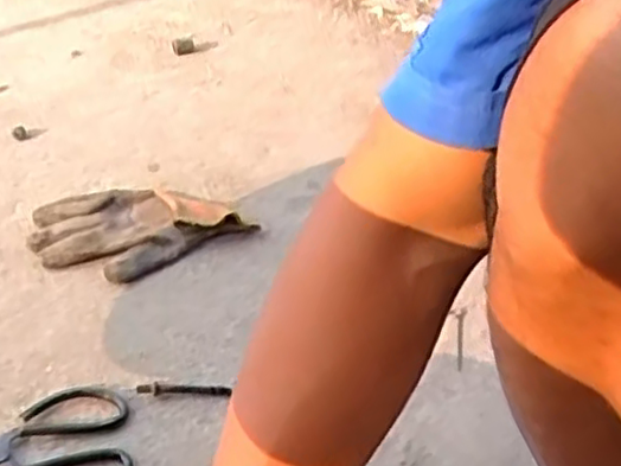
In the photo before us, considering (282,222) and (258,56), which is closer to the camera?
(282,222)

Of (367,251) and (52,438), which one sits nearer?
(367,251)

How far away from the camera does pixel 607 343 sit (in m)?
0.269

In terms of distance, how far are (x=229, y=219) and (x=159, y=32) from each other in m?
0.531

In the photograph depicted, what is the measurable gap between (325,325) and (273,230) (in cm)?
53.8

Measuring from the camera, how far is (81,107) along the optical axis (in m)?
1.133

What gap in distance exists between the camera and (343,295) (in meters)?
0.392

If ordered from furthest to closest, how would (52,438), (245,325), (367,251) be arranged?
(245,325), (52,438), (367,251)

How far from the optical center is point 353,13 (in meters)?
1.401

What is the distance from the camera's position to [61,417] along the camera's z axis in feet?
2.293

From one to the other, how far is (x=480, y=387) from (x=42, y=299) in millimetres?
450

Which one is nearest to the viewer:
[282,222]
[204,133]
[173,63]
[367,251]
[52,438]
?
[367,251]

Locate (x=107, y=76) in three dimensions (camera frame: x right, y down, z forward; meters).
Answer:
(-0.318, -0.245, 1.236)

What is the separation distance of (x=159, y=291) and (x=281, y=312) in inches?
18.50

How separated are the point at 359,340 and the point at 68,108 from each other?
846 millimetres

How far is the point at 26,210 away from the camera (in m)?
0.933

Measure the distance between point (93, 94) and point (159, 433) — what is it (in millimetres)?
652

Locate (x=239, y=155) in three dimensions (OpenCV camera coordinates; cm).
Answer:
(-9.3, -10.2, 105.4)

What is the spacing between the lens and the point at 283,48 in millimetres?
1310

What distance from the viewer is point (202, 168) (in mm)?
1024

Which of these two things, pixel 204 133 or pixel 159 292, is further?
pixel 204 133

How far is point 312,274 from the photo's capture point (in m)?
0.392

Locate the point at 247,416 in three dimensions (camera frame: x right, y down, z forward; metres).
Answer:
(-0.032, 0.094, 0.406)
